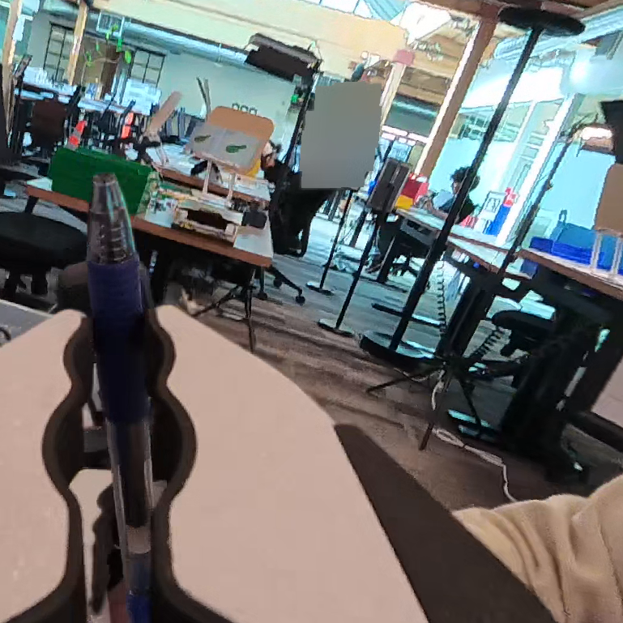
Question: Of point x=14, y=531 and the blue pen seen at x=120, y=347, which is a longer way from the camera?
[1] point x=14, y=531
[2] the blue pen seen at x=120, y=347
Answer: 2

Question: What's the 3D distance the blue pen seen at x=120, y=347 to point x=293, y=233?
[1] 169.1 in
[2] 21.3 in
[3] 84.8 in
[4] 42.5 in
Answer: 1

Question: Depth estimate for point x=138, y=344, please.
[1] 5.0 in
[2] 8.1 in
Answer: 1

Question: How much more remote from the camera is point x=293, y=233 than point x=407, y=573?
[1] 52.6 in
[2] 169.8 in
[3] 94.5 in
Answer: 2

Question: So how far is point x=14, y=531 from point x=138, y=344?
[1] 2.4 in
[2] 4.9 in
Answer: 1

